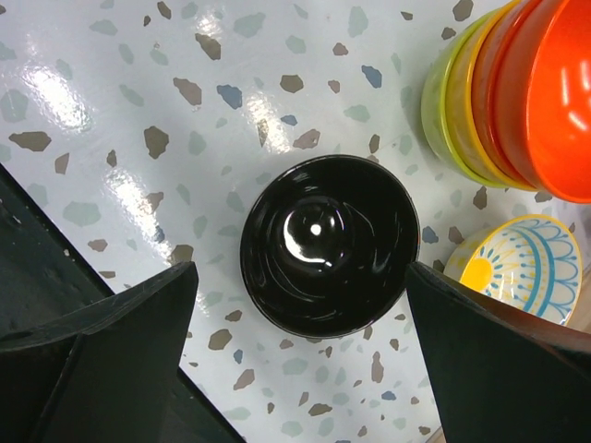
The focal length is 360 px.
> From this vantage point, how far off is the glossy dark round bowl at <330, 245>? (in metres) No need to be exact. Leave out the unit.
0.26
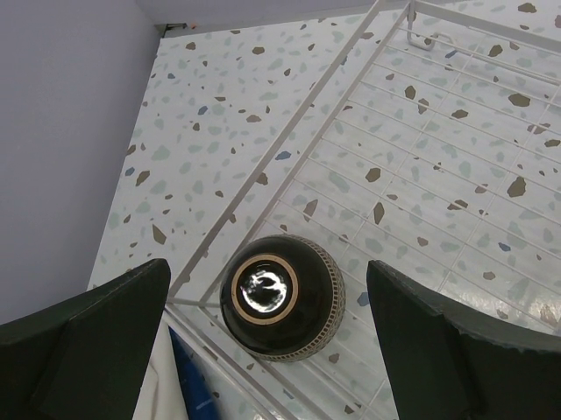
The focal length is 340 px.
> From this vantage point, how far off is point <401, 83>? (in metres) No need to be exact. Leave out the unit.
0.41
